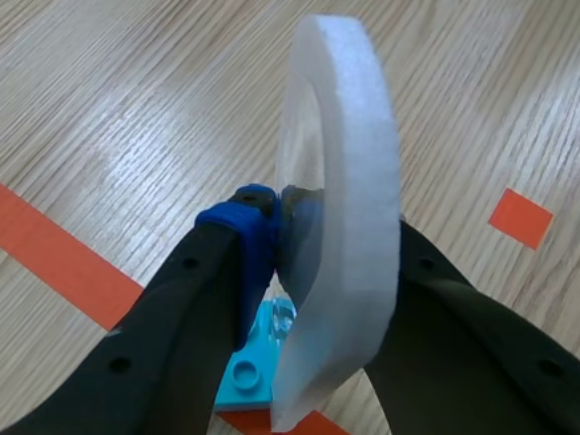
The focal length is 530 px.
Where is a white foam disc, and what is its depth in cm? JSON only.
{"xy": [347, 165], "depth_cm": 7.4}
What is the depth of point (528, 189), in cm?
21.4
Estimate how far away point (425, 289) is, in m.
0.088
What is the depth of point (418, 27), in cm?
25.6
